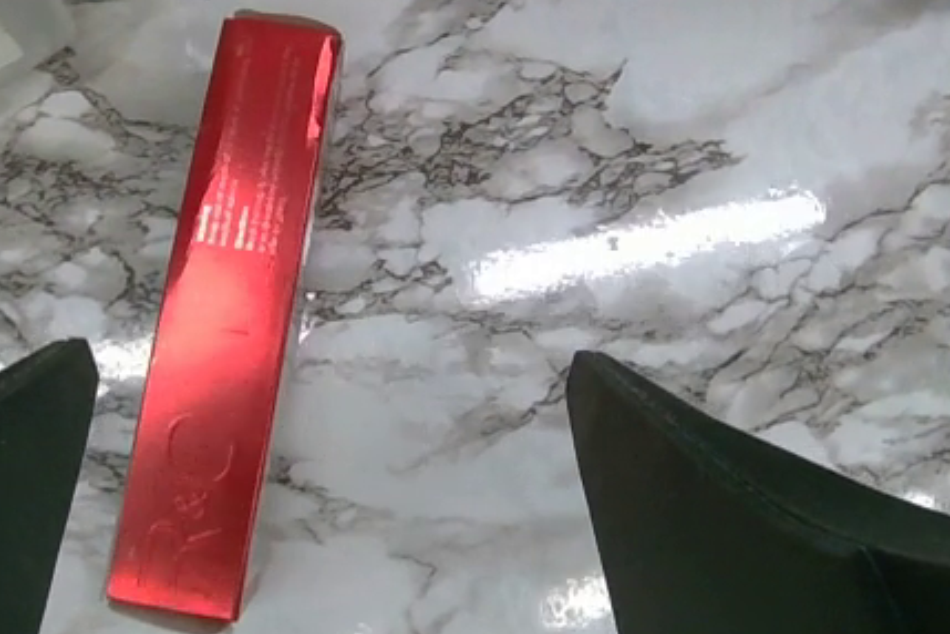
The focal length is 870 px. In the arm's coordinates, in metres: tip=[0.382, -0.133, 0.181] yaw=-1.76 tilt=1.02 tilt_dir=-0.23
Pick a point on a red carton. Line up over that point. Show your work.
Red carton: at (244, 227)
Going straight down, the gripper lands at: (313, 379)
Error right in the image ≈ -0.022 m
Error up in the image ≈ 0.047 m
Image right, in the arm's axes = (cos(yaw), sin(yaw)) = (cos(-1.76), sin(-1.76)) = (-0.188, -0.982)
Image up, in the arm's axes = (-sin(yaw), cos(yaw)) = (0.982, -0.188)
Move = error right × image right + error up × image up = -0.022 × (-0.188, -0.982) + 0.047 × (0.982, -0.188) = (0.050, 0.013) m
Goal = tip + move = (0.382, -0.133) + (0.050, 0.013) = (0.432, -0.120) m
Length of the move = √(0.050² + 0.013²) = 0.052 m
Already lined up (within 0.02 m)? 0.052 ≥ 0.02, so no
